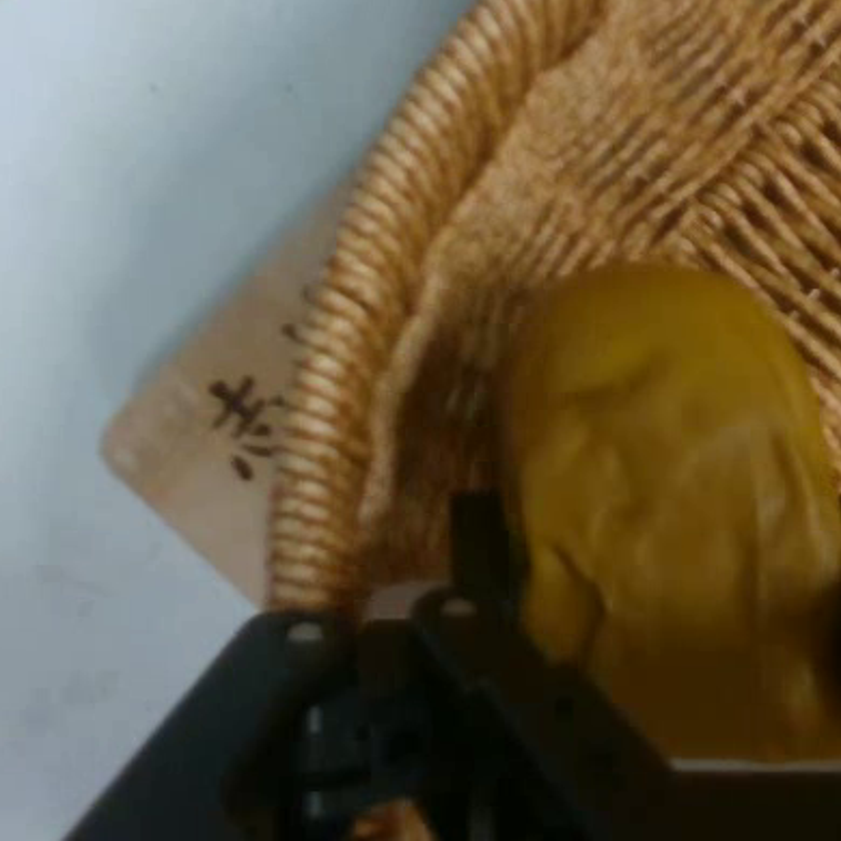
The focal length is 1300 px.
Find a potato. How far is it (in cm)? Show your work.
Position in the image: (680, 497)
Edges: (510, 541), (839, 497)
Apparent size = √((839 - 510)² + (541 - 497)²) = 332 px
Actual size ≈ 4.1 cm
Distance from the camera = focal length × actual size / apparent size = 1300 × 4.1 / 332 = 16.1 cm
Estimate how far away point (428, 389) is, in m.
0.208
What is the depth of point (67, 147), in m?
0.254
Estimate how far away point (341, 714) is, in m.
0.126
